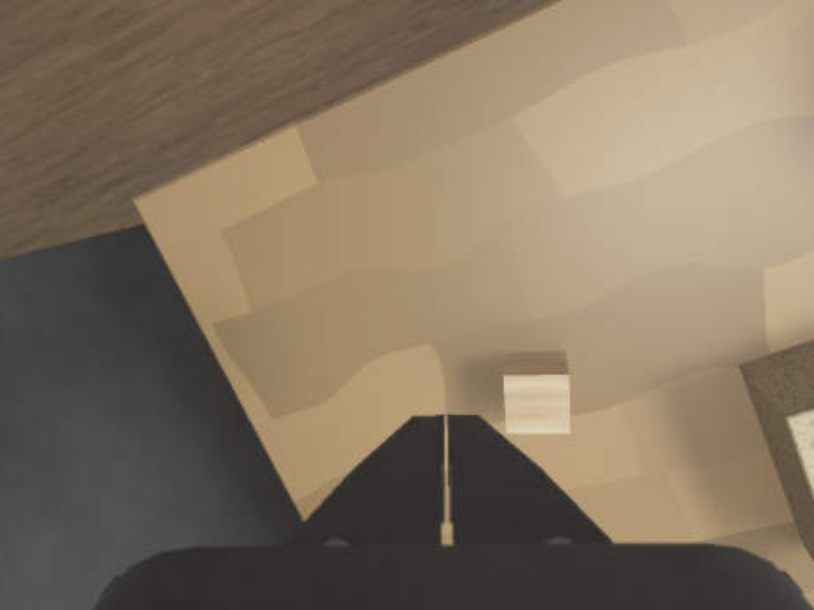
The end effector points straight at point (403, 274) after shifting 1.9 cm to the left and 2.1 cm up.
The gripper's remaining advance to be level with the block at (537, 393) is 9.3 cm.
For the TCP to aim directly at point (440, 260), the required in-plane correction is 0.2 cm to the left and 2.8 cm up.
Depth-wise, along the approach, point (403, 274) lies in front of the fingers by 12.8 cm.
For the fingers to line up with the block at (537, 393), the hand should shift 4.1 cm to the right.
